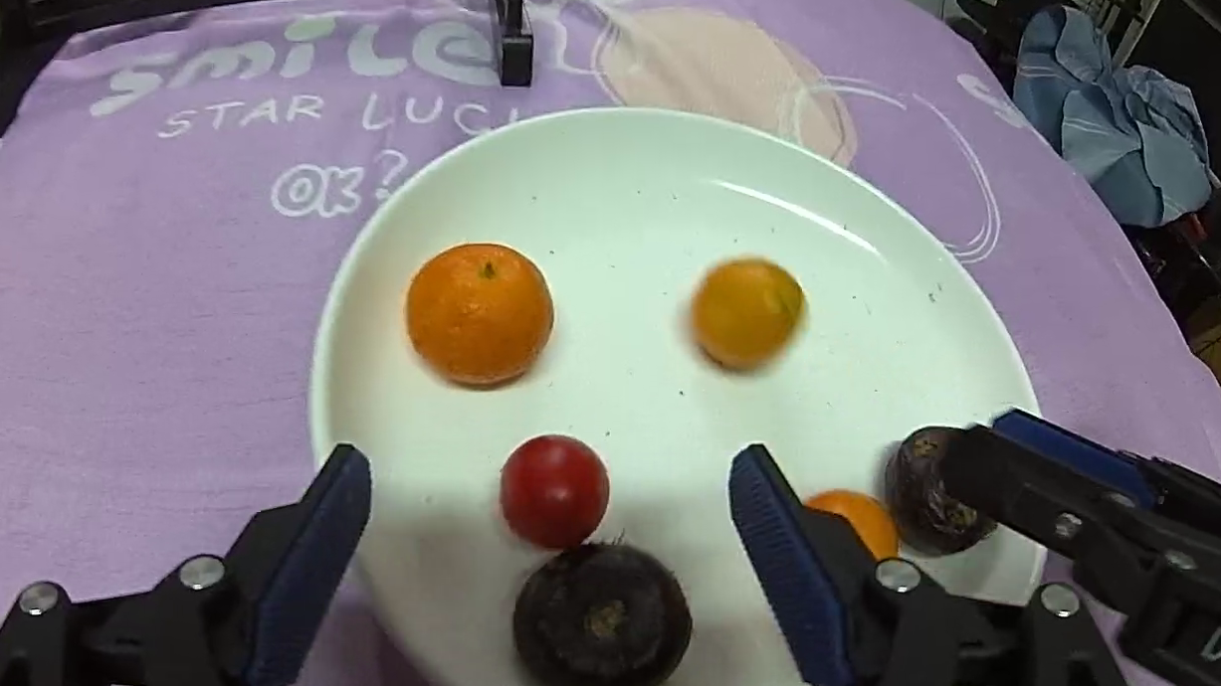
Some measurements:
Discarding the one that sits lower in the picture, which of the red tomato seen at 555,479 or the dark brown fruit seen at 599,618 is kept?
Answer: The red tomato
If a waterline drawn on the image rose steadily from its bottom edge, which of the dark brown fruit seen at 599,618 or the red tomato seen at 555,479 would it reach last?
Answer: The red tomato
